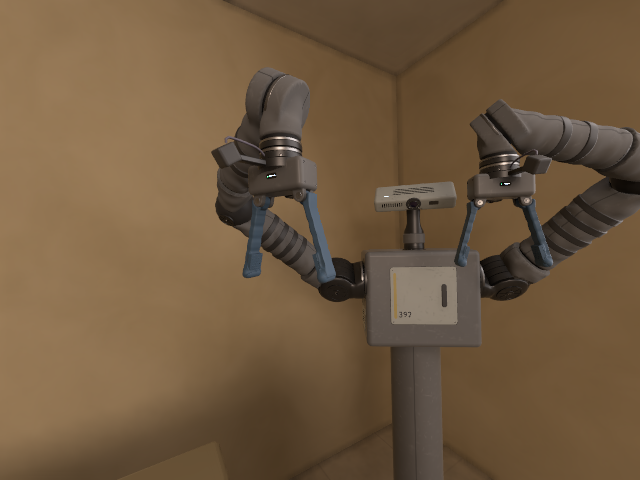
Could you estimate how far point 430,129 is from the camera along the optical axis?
171.8 cm

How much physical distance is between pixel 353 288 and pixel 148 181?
3.298ft

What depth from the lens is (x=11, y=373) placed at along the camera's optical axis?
0.917 metres

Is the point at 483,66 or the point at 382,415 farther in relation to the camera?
the point at 382,415

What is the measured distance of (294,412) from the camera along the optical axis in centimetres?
148.7

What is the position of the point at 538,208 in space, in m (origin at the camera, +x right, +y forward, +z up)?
(1.036, 1.238, 0.149)

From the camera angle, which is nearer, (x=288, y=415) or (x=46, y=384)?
(x=46, y=384)

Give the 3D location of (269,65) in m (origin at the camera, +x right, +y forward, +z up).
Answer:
(-0.277, 1.433, 0.958)

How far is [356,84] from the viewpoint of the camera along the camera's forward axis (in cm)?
175.5

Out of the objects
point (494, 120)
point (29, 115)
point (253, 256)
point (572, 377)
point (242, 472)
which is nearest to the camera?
point (253, 256)

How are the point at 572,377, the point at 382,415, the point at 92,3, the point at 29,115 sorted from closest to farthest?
1. the point at 29,115
2. the point at 92,3
3. the point at 572,377
4. the point at 382,415

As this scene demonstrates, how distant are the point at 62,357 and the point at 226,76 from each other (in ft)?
4.594

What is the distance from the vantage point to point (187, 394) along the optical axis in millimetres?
1204

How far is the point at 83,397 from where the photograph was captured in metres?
1.016

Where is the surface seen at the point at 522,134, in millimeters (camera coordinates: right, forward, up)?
(357, 460, 186)

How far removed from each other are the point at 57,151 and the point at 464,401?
7.671 feet

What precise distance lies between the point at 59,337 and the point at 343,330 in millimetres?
1343

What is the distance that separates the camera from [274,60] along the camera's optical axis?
1448 mm

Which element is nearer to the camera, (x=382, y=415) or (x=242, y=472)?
(x=242, y=472)

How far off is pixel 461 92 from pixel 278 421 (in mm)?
2151

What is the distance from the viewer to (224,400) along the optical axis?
1.289m

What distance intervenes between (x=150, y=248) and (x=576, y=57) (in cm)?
200.8

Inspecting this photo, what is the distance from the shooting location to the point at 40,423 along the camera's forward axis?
0.953m
